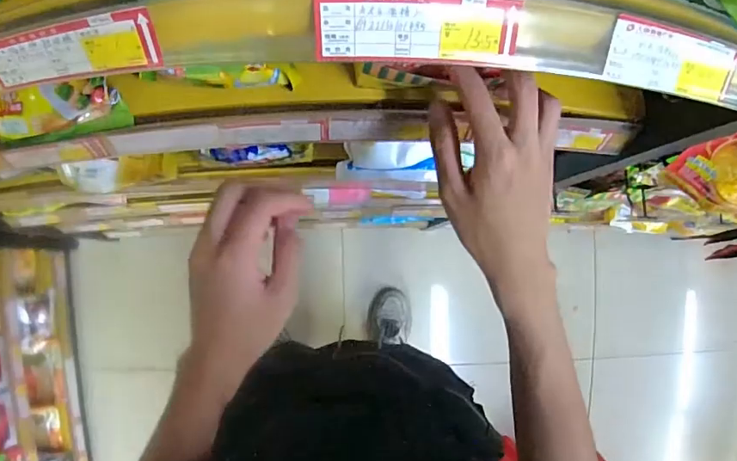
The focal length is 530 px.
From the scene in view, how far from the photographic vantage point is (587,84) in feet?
1.419

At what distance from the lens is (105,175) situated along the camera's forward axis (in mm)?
544

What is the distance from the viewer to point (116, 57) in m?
0.229

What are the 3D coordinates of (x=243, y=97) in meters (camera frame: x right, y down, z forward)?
(-0.095, -0.109, 0.406)

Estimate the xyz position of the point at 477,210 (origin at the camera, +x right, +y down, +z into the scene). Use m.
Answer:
(0.075, -0.015, 0.358)

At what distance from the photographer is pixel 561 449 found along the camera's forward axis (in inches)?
14.99

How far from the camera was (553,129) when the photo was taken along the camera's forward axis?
1.173ft

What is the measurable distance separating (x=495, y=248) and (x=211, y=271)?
197 mm

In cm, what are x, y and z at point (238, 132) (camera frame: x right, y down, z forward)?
(-10.5, -8.3, 42.4)

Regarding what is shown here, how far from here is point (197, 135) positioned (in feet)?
1.375

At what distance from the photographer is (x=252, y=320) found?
35.0 centimetres

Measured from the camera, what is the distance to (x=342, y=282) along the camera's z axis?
1.487 m

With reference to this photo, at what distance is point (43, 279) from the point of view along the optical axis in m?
1.230
